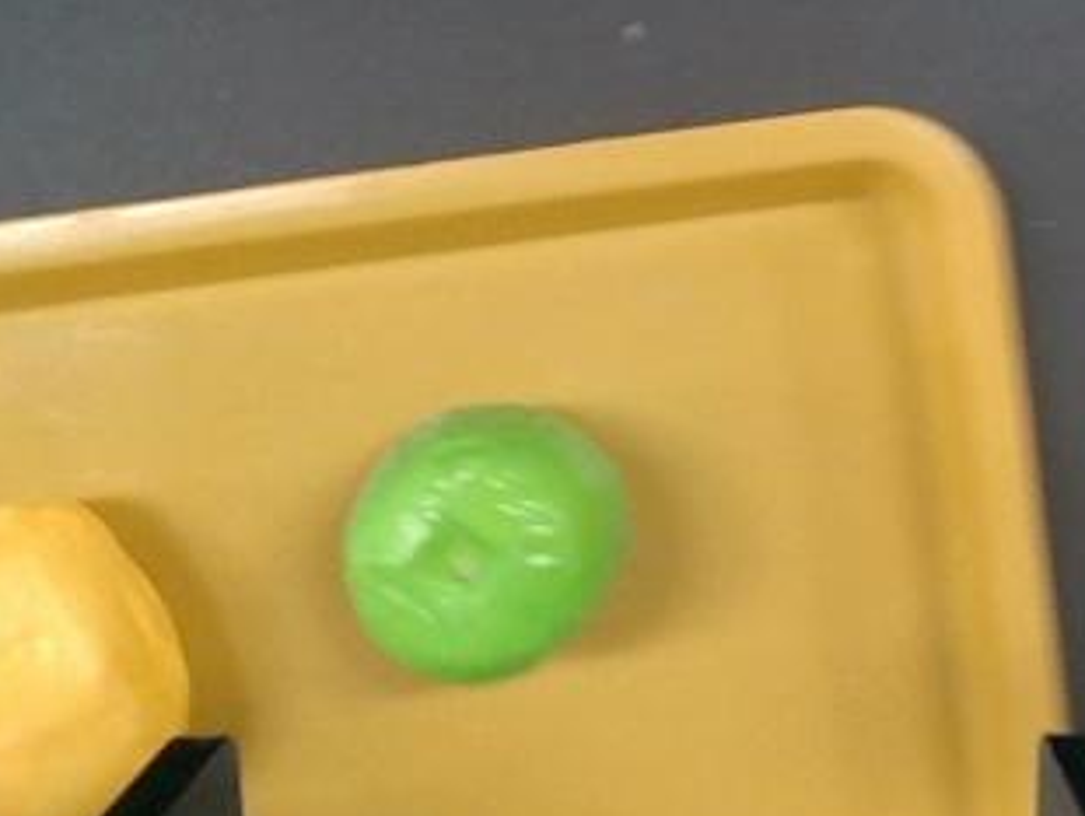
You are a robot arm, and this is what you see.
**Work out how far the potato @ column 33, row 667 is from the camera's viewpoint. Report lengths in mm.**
344 millimeters

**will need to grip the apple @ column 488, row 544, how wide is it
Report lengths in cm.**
7 centimeters

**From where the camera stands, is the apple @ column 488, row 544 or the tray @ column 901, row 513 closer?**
the apple

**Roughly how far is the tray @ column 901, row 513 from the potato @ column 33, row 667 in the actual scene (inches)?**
9 inches

